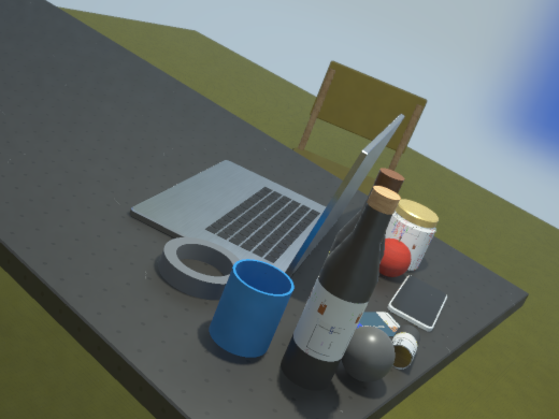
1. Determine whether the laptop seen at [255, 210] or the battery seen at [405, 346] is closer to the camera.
battery
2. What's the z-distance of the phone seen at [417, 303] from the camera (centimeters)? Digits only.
101.5
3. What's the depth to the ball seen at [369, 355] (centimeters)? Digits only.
75.8
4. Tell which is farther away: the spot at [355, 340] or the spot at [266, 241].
spot at [266, 241]
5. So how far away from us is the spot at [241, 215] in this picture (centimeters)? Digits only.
106.3
